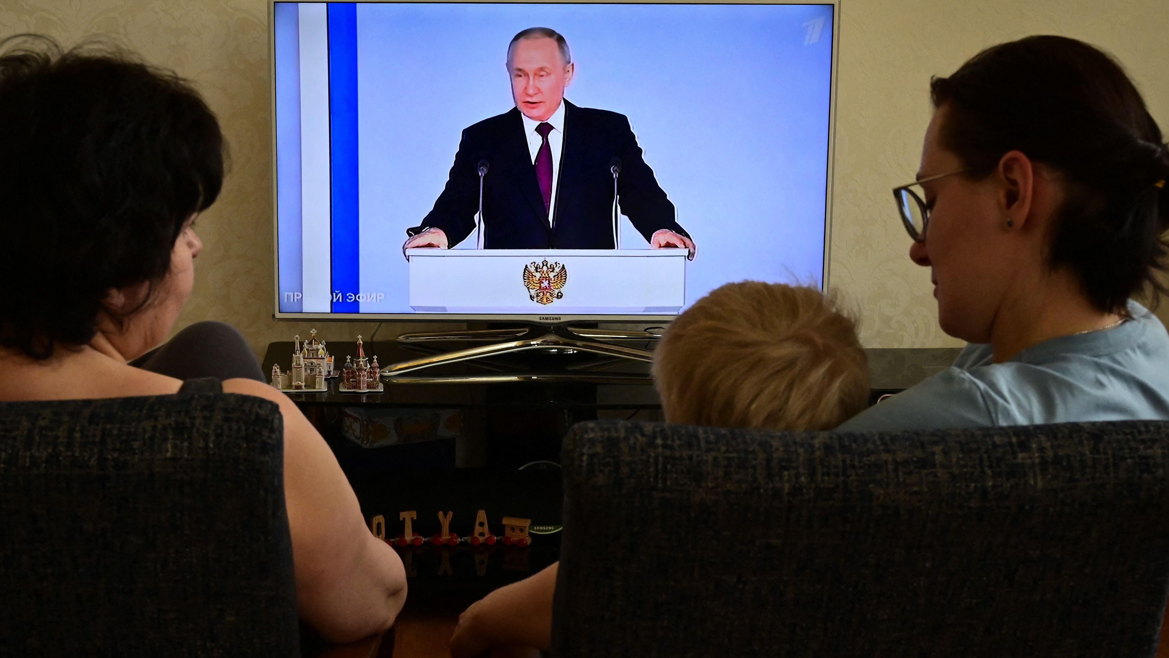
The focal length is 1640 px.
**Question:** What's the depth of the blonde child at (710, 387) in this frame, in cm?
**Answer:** It's 149.7 cm away.

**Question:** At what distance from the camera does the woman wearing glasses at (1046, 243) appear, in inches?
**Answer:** Estimated at 60.3 in.

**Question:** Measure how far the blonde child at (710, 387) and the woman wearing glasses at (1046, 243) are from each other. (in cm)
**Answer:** Roughly 34.5 cm.

